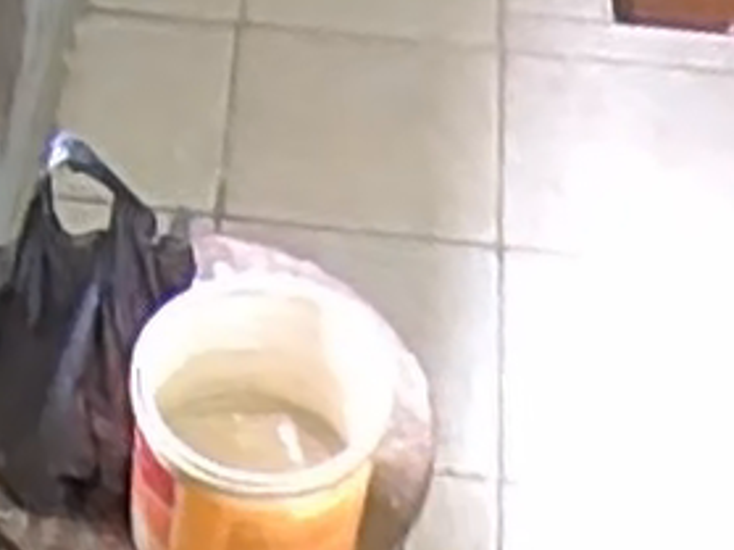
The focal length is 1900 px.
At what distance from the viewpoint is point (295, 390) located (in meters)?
1.27

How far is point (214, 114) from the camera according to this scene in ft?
7.12

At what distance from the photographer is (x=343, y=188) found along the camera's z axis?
2116mm

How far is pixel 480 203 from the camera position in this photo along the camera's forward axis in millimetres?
2136

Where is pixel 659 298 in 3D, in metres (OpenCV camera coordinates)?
(0.303, 0.026, 2.083)

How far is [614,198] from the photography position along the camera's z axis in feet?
7.10

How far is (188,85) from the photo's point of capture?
219.2cm

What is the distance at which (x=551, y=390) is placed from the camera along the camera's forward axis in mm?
1987

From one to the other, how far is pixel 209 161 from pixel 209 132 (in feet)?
0.14

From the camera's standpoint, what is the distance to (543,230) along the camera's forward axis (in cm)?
212.2

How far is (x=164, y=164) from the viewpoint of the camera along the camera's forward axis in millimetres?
2120

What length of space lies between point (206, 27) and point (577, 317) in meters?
0.57

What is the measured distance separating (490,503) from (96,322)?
0.75 m

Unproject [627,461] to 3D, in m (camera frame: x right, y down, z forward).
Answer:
(0.253, 0.185, 1.934)

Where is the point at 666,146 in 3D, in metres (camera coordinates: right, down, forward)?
(0.329, -0.143, 2.207)
